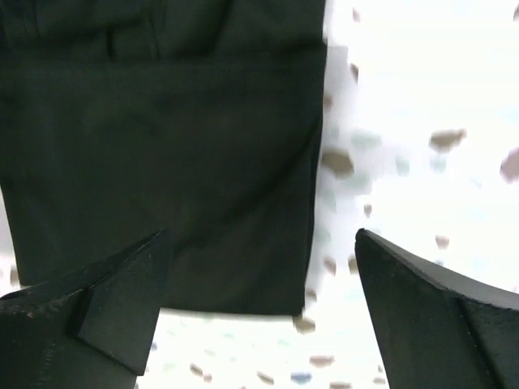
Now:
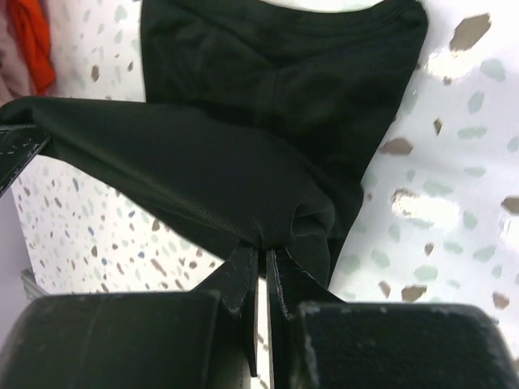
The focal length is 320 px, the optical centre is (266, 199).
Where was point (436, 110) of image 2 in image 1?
[351, 52]
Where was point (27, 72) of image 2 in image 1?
out of view
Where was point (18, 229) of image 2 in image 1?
out of view
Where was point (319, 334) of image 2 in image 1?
on the gripper
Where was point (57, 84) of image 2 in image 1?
out of view
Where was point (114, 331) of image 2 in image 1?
on the gripper
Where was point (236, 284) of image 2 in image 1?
on the gripper
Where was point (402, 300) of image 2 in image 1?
on the gripper
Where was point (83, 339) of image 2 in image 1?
on the gripper
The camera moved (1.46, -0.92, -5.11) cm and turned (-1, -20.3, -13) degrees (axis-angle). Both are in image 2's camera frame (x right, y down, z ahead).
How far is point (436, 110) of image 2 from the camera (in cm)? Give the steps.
Same point in image 1: (351, 52)
Lens distortion: small
Corrected for the turn = (351, 52) rotated by (1, 20.3, 13) degrees = (534, 57)
Shift in x = 534 - 436 = 98 px
Pixels from centre = 534 - 266 = 268 px
Depth = (focal length × move right - pixels from centre × move ahead) / shift = (320 × 1.46 - 268 × (-5.11)) / 98 = (467.2 - (-1369.48)) / 98 = 1836.68 / 98 = 18.7 cm
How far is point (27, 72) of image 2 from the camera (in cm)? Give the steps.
Same point in image 1: out of view, so can't triangulate
Estimated depth ≈ 37.9 cm
